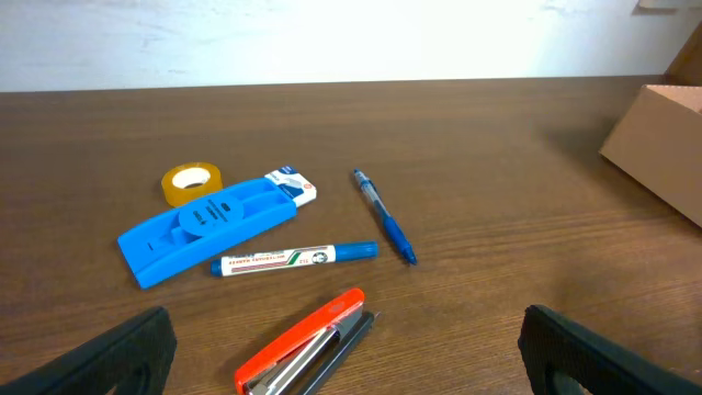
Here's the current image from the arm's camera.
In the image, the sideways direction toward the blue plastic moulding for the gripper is left.
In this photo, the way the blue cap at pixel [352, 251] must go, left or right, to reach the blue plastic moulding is left.
